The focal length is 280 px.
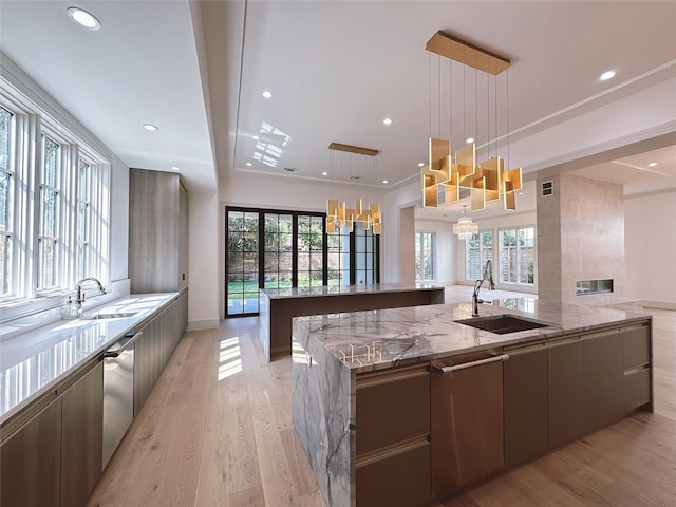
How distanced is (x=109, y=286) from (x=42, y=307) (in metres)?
1.29

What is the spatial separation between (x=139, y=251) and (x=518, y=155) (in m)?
5.81

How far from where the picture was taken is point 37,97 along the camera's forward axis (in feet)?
6.98

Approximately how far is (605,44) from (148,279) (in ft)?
18.7

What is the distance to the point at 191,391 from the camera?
9.37ft

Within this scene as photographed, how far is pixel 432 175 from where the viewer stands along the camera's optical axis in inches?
89.5

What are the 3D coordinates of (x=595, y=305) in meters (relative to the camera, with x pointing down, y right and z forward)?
(1.00, 4.91, 5.38)

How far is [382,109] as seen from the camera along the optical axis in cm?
344

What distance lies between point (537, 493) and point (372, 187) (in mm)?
6369

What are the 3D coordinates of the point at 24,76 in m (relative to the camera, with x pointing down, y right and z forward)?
(-1.25, -2.21, 1.99)

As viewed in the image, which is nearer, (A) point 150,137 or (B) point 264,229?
(A) point 150,137

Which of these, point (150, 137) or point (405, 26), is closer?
point (405, 26)

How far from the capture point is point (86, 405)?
57.9 inches

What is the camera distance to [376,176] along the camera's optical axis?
20.6ft

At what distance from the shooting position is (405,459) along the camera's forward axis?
136 cm

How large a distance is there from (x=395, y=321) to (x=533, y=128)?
12.1ft

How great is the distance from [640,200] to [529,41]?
792 cm

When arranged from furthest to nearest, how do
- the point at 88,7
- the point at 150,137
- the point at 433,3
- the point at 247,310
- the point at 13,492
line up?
the point at 247,310, the point at 150,137, the point at 433,3, the point at 88,7, the point at 13,492

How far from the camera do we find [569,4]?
6.48 ft

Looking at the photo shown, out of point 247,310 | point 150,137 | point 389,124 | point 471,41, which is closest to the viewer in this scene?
point 471,41

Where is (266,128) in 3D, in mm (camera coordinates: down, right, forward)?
(-1752, -998, 3938)

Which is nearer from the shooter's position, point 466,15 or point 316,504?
point 316,504

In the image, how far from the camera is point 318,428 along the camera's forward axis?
1.63m
